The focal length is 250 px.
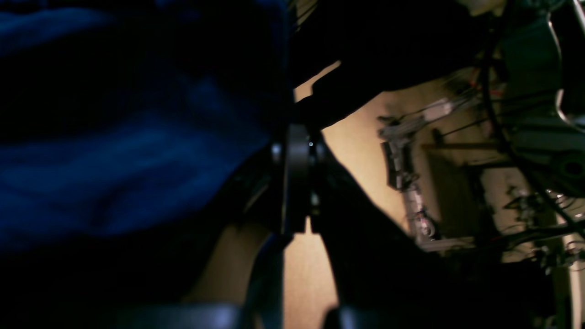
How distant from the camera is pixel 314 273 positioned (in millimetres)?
1341

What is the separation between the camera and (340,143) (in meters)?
1.93

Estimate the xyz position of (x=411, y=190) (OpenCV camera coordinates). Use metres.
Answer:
(1.045, 0.213, 2.267)

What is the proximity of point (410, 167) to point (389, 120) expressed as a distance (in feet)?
1.77

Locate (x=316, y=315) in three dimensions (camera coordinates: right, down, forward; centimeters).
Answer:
(10.1, 76.3, 127.0)

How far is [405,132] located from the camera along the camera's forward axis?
93.53 inches

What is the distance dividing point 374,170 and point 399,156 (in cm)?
46.3

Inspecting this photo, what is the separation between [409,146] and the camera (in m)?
2.60

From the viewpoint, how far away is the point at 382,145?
7.661ft

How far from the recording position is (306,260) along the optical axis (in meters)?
1.33

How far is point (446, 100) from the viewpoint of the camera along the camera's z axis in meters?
2.02

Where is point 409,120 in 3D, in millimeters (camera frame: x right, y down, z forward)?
(1029, -423, 2268)

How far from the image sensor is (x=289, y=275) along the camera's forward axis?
124.2 cm

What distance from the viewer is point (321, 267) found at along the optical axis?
1379mm
